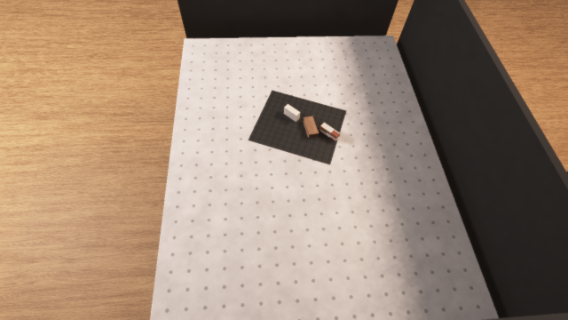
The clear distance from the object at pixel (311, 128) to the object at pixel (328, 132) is 13 mm.
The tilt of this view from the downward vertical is 32 deg.
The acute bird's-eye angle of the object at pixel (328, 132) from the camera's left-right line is 41 deg.
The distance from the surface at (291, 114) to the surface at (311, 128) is 86 mm.
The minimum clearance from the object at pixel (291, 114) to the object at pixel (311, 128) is 16 mm.
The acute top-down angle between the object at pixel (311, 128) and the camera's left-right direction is 78 deg.
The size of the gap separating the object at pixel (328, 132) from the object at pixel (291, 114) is 83 mm.
